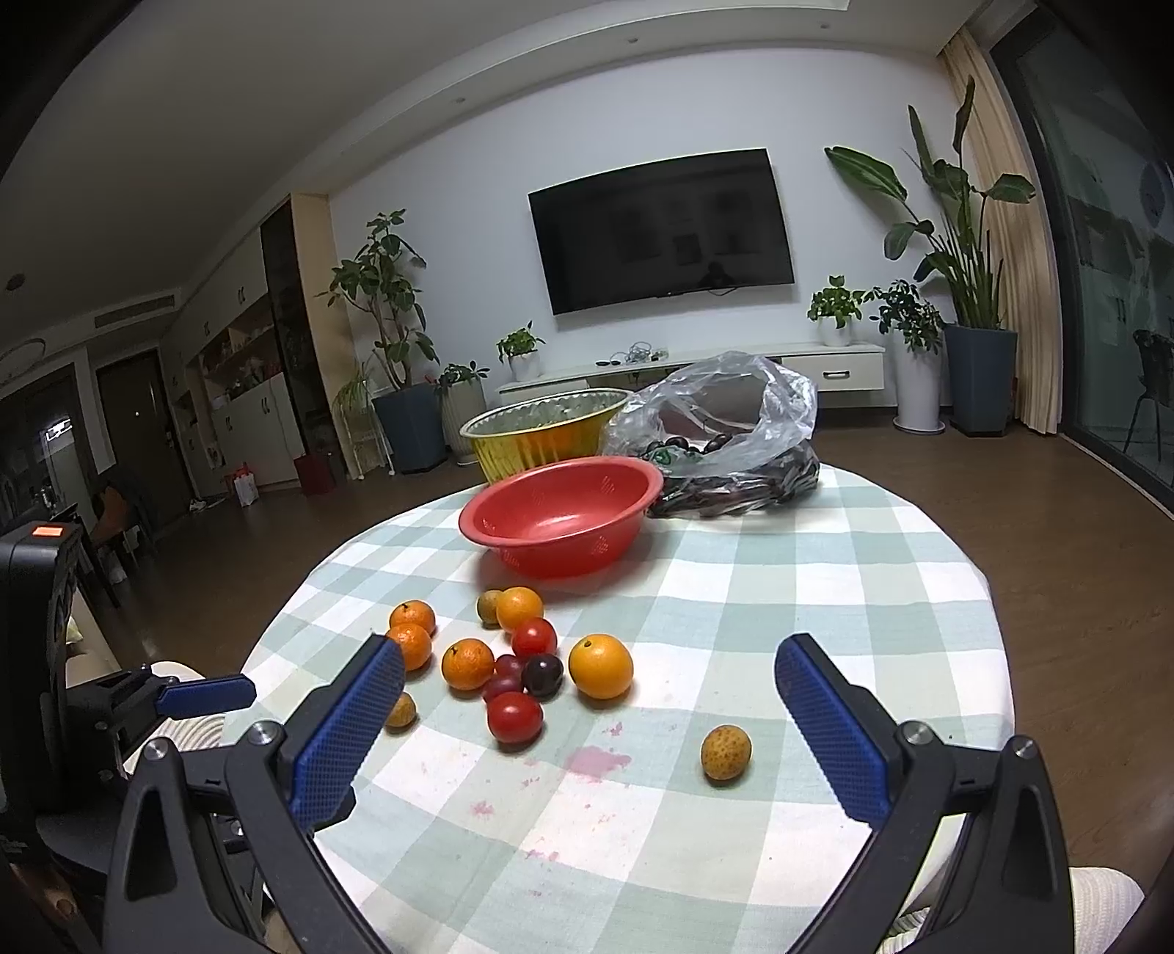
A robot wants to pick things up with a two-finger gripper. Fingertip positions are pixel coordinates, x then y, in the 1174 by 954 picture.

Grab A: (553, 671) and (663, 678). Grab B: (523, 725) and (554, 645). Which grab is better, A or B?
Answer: A

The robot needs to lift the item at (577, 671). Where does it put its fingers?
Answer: [[553, 682], [658, 682]]

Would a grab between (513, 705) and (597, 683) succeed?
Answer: No

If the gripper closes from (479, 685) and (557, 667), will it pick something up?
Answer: No

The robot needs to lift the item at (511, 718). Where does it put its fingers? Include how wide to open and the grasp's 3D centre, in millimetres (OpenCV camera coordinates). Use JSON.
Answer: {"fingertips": [[473, 726], [569, 727]], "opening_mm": 59, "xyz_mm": [-40, 126, 238]}

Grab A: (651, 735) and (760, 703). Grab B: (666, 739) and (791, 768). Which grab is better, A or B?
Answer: B

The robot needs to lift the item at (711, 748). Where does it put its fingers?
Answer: [[679, 760], [770, 757]]

